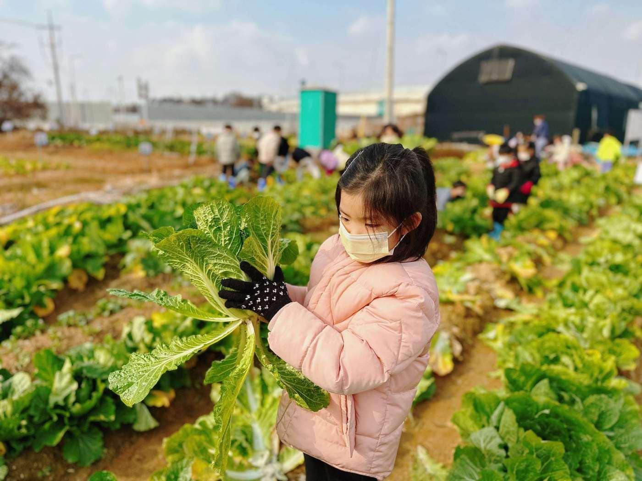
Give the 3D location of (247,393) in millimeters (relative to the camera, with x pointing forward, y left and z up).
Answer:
(2658, 433, -906)

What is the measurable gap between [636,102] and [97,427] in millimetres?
37076

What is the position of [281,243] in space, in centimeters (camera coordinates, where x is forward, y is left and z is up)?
(183, 16, -1)

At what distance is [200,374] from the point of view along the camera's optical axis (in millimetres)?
3633

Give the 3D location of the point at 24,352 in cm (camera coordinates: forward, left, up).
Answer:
(367, 242, -92)

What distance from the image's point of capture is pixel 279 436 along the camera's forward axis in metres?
1.72

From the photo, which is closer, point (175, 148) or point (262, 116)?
point (175, 148)

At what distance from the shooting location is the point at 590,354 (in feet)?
10.4

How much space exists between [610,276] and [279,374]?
441 centimetres

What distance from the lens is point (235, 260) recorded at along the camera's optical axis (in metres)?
1.53

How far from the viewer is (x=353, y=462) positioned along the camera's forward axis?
1529 mm

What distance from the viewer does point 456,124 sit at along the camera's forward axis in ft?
90.3

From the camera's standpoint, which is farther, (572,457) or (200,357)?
(200,357)

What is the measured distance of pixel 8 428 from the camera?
2715 millimetres

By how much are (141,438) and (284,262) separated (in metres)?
2.17

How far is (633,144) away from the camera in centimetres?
2527

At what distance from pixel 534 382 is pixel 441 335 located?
127 centimetres

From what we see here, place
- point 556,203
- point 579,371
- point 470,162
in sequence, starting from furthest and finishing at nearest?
point 470,162 > point 556,203 > point 579,371

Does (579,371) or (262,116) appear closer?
(579,371)

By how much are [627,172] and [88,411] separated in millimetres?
17708

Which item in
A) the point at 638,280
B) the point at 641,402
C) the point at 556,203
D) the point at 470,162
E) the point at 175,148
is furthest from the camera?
the point at 175,148

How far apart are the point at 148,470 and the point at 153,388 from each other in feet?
2.00

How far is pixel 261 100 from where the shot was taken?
77188 mm
